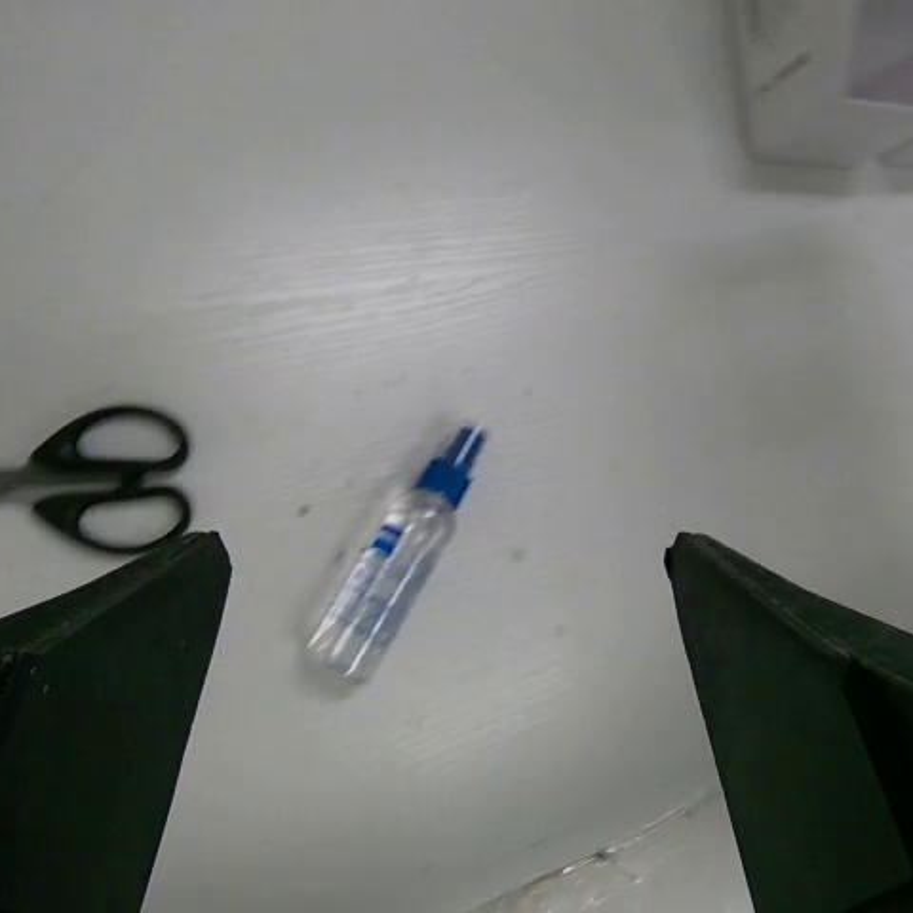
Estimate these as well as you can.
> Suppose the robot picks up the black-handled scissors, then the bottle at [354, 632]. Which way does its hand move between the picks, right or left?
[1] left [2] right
[2] right
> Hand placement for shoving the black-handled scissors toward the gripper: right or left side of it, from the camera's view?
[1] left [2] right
[1] left
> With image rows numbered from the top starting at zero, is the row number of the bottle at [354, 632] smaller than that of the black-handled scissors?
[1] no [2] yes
[1] no
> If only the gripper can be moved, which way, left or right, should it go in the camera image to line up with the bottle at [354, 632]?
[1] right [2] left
[2] left
